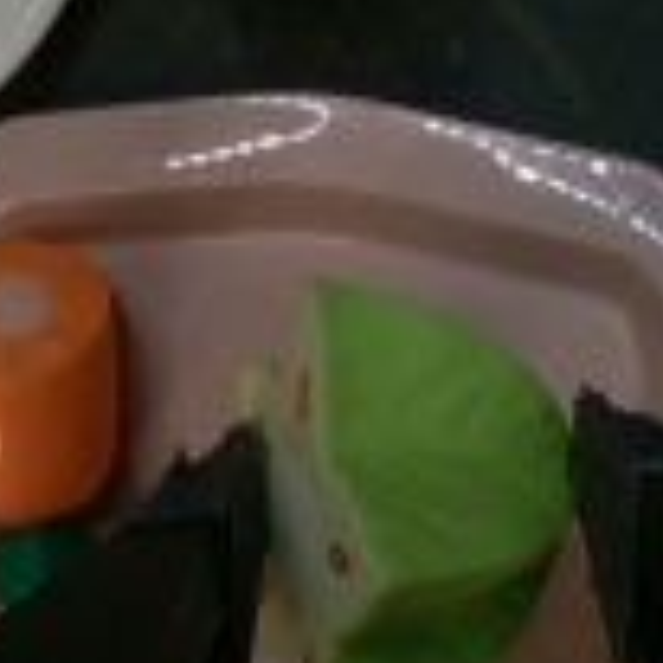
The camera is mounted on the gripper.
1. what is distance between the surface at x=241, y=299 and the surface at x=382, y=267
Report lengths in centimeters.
Looks like 3.1 cm.
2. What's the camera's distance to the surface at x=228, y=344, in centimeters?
Roughly 21.6 cm.
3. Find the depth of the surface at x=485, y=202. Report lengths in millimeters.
Close to 192 mm.
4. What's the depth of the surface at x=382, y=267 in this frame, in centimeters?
The camera is 20.8 cm from the surface at x=382, y=267.
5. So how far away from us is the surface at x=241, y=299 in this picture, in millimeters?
Around 215 mm.
